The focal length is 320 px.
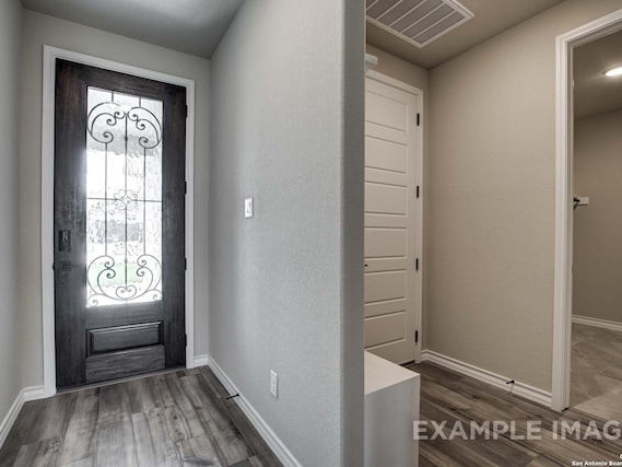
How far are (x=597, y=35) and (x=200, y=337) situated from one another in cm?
358

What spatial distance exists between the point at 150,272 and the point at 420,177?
247 cm

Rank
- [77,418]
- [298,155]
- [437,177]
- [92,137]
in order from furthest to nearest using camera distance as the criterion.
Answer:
1. [437,177]
2. [92,137]
3. [77,418]
4. [298,155]

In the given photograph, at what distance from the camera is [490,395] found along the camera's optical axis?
7.51 feet

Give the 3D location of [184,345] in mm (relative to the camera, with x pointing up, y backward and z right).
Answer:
(-948, -2706, -1074)

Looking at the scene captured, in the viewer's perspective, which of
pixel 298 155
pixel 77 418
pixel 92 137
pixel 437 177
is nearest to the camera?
pixel 298 155

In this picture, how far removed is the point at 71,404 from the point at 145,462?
3.11 feet

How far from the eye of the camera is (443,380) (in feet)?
8.34

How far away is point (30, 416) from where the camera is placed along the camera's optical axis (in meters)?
2.01

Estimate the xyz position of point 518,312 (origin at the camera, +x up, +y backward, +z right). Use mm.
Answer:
(-580, -2303, 1532)

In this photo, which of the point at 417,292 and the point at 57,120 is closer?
the point at 57,120

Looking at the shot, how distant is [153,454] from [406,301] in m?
2.12

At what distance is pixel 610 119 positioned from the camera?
155 inches

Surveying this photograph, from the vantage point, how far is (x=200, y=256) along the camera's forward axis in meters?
2.77

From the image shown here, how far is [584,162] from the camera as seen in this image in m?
4.19

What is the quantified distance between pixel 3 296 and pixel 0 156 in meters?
0.80

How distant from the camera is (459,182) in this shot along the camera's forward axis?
2707 millimetres

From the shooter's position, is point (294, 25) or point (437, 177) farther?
point (437, 177)

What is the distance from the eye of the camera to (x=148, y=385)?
7.87 ft

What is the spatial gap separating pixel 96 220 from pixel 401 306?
2558mm

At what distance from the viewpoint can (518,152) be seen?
2.30 meters

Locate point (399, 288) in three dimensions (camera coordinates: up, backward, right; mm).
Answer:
(-486, -2794, 789)

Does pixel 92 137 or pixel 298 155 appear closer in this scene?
pixel 298 155
